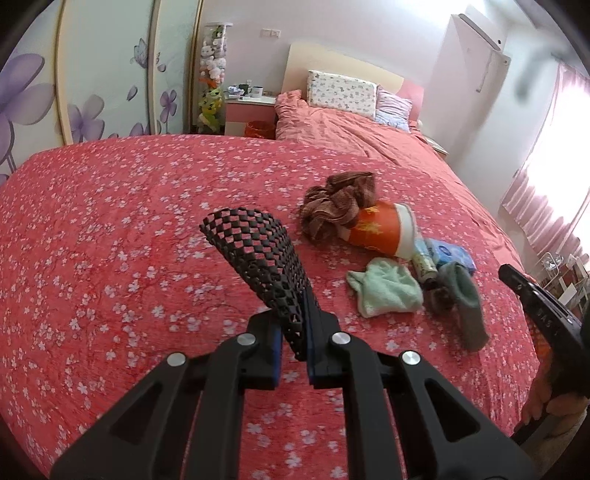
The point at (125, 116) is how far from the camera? 32.9 in
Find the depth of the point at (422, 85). 68.3 in
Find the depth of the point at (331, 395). 5.5 in
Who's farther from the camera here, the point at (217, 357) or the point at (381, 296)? the point at (381, 296)
